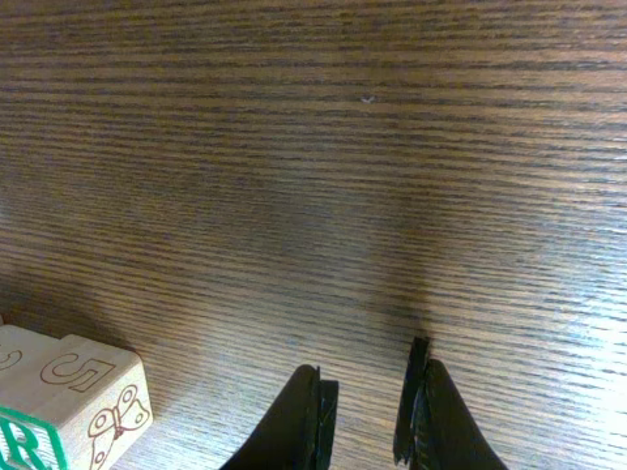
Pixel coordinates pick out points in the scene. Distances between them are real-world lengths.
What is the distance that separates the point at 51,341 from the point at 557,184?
15.7cm

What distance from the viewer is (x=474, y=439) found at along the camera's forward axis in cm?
6.0

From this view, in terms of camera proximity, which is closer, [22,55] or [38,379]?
[22,55]

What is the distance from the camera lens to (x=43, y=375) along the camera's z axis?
0.13m

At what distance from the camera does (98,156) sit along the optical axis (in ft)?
0.37

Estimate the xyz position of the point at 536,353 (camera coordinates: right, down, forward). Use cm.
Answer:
(4.8, 2.6, 8.8)

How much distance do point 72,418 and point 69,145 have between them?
7.3 cm

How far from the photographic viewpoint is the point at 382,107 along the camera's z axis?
82 millimetres

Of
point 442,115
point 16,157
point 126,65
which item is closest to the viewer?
point 442,115

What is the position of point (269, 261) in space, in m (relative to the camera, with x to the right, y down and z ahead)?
(-0.011, 0.007, 0.105)

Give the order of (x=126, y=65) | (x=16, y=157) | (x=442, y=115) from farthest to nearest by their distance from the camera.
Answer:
(x=16, y=157)
(x=126, y=65)
(x=442, y=115)

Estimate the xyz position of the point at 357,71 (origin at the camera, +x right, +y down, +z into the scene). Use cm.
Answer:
(0.9, -3.2, 8.1)

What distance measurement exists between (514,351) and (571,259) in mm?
25

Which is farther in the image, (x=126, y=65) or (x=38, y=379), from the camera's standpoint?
(x=38, y=379)

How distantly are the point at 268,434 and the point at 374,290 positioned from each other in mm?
44

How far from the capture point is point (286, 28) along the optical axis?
0.08 metres

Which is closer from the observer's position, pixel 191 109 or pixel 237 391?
pixel 191 109

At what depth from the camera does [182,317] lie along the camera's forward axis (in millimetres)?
124

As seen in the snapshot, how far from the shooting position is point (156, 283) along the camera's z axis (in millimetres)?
123

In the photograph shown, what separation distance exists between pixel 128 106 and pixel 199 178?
2.4 centimetres

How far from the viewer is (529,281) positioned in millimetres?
83

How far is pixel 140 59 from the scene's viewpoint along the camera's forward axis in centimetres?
9.8

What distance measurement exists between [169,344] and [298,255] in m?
0.06
